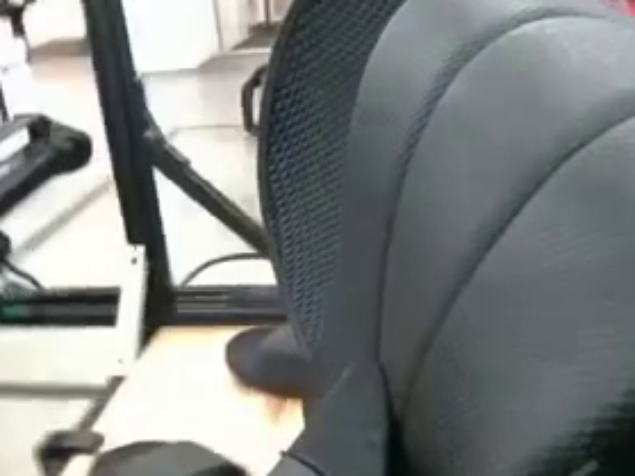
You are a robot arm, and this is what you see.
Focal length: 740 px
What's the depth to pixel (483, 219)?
0.091 m

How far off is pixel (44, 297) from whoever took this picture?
0.984 m

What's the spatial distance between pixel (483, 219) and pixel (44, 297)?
0.973 m

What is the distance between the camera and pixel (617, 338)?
0.070 m

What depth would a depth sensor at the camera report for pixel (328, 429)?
0.081 m

